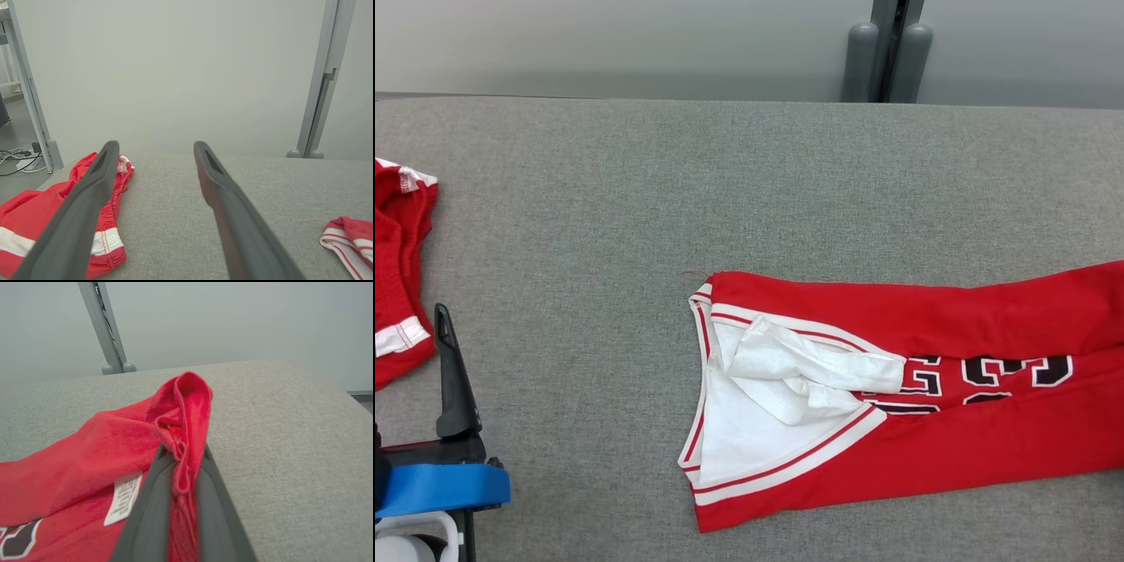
How far off is pixel [350, 33] from pixel [0, 67]?
Options: 218 cm | 69 cm | 387 cm | 123 cm
387 cm
What distance is pixel [41, 109] from the camera at?
Options: 109 cm | 51 cm | 158 cm | 75 cm
75 cm
If I'm looking through this camera, how far away is pixel [324, 84]?
Options: 61 cm | 29 cm | 14 cm
61 cm
Compared with pixel [60, 218], is pixel [297, 152] closer to the camera?
Options: No | Yes
No
Checking: how far is pixel [350, 33] from my camera right now?
Options: 35 cm | 54 cm | 133 cm | 85 cm
54 cm
Which of pixel [174, 65] and pixel [0, 67] is at the greater distance from the camera?
Options: pixel [174, 65] | pixel [0, 67]
pixel [0, 67]
